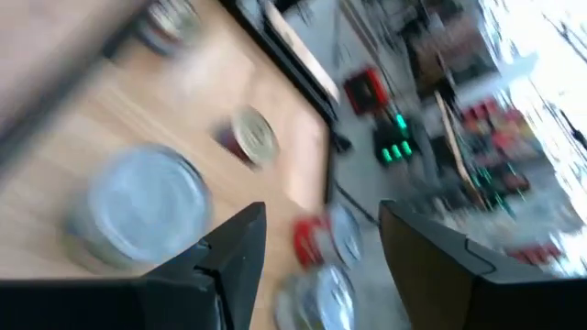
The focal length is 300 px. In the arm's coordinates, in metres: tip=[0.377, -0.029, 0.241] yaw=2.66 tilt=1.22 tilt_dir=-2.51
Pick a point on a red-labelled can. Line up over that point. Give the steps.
Red-labelled can: at (326, 234)
Spot straight below the gripper: (69, 304)
Error right in the image ≈ 0.223 m
Error up in the image ≈ 0.109 m
Image right, in the arm's axes = (cos(yaw), sin(yaw)) = (cos(2.66), sin(2.66)) = (-0.886, 0.463)
Image up, in the arm's axes = (-sin(yaw), cos(yaw)) = (-0.463, -0.886)
Move = error right × image right + error up × image up = 0.223 × (-0.886, 0.463) + 0.109 × (-0.463, -0.886) = (-0.248, 0.007) m
Target = tip + move = (0.377, -0.029) + (-0.248, 0.007) = (0.129, -0.022) m
Distance to move = √((-0.248)² + 0.007²) = 0.248 m
Lined up to begin with (within 0.02 m)? 0.248 ≥ 0.02, so no
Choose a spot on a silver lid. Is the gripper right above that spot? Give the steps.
Silver lid: at (149, 198)
Spot straight below the gripper: (69, 304)
Error right in the image ≈ -0.009 m, ignoring height (the point only appears right of the landing spot because of the viewpoint)
Error up in the image ≈ 0.052 m
Image right, in the arm's axes = (cos(yaw), sin(yaw)) = (cos(2.66), sin(2.66)) = (-0.886, 0.463)
Image up, in the arm's axes = (-sin(yaw), cos(yaw)) = (-0.463, -0.886)
Move = error right × image right + error up × image up = -0.009 × (-0.886, 0.463) + 0.052 × (-0.463, -0.886) = (-0.016, -0.050) m
Target = tip + move = (0.377, -0.029) + (-0.016, -0.050) = (0.361, -0.079) m
Distance to move = √((-0.016)² + (-0.050)²) = 0.052 m
Lined up (within 0.02 m)? 0.052 ≥ 0.02, so no
